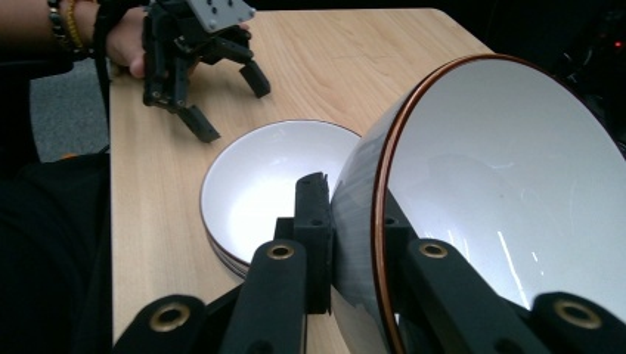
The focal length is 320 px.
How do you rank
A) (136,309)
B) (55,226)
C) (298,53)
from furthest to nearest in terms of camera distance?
(298,53) > (55,226) > (136,309)

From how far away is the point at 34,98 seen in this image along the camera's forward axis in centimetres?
116.2

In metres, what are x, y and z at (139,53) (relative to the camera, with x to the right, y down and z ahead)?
(-0.166, -0.118, 0.307)

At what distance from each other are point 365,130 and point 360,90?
0.256 feet

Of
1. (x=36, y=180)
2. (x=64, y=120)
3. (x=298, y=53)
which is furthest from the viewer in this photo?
(x=64, y=120)

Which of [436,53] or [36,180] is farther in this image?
[436,53]

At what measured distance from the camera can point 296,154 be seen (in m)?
0.231

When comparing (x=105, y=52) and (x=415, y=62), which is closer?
(x=105, y=52)

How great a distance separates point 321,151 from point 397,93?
0.248 m

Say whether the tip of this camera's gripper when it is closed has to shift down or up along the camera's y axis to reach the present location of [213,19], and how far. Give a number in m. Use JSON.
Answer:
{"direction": "up", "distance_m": 0.136}

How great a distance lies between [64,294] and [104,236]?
5.2cm

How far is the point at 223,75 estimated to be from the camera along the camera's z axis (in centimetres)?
40.2

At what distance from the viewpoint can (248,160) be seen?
0.722 ft

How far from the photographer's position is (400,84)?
0.450 metres

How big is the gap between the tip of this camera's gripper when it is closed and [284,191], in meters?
0.110

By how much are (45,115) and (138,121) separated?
3.607 ft

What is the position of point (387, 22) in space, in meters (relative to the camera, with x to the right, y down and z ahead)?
(0.134, -0.274, 0.569)

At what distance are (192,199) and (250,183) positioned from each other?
0.096m

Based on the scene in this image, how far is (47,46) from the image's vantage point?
1.146 ft

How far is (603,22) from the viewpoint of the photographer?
4.961ft

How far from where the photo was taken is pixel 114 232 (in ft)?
0.834

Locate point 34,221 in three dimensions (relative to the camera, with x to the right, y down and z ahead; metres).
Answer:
(-0.250, 0.041, 0.287)

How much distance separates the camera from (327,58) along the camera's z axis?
465 mm

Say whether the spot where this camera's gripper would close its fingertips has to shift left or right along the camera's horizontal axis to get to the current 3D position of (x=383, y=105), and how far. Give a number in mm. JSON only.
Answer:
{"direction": "right", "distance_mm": 82}

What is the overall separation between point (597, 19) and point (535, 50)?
0.246 meters

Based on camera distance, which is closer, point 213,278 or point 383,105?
point 213,278

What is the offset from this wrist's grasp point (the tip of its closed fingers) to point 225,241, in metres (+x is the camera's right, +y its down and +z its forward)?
(-0.058, 0.030, 0.068)
